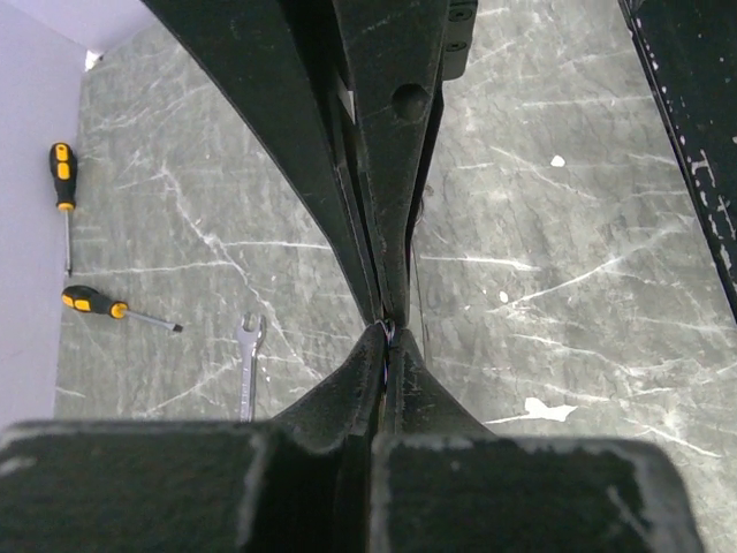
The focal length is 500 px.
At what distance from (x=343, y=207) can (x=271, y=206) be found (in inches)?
15.39

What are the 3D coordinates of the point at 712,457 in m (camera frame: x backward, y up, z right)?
(-0.264, -0.103, 0.196)

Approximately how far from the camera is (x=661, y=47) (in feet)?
1.072

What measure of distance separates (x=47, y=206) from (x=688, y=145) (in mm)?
747

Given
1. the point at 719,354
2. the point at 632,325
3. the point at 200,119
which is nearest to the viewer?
the point at 719,354

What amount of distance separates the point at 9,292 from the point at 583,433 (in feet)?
2.160

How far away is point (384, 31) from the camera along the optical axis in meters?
0.090

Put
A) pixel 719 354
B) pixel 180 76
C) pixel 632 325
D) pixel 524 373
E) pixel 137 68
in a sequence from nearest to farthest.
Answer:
1. pixel 719 354
2. pixel 632 325
3. pixel 524 373
4. pixel 180 76
5. pixel 137 68

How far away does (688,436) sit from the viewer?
272 mm

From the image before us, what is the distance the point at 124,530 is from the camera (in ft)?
0.102

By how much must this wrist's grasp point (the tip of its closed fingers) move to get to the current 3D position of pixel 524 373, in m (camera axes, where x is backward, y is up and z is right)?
(-0.183, -0.048, 0.100)

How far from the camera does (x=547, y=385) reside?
322mm

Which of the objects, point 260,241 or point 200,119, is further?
point 200,119

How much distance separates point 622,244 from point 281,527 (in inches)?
12.98

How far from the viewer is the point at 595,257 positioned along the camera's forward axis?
1.059 feet

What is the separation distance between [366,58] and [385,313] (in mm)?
80

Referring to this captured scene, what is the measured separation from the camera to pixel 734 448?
0.849 feet

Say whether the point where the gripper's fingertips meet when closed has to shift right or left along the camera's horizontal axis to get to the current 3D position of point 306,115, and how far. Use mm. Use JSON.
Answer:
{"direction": "left", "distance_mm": 20}

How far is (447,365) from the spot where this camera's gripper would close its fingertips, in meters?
0.227

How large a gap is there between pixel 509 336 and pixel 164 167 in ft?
1.554

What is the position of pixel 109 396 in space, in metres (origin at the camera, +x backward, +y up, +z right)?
(-0.575, -0.134, -0.285)

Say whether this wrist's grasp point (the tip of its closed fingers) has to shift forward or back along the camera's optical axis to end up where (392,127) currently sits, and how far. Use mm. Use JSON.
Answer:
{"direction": "back", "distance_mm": 40}

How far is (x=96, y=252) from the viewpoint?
2.157 ft

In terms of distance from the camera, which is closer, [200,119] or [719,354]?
[719,354]

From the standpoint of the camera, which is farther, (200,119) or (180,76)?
(180,76)

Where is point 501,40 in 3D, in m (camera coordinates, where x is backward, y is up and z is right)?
(-0.401, 0.194, 0.110)

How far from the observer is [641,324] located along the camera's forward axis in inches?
11.76
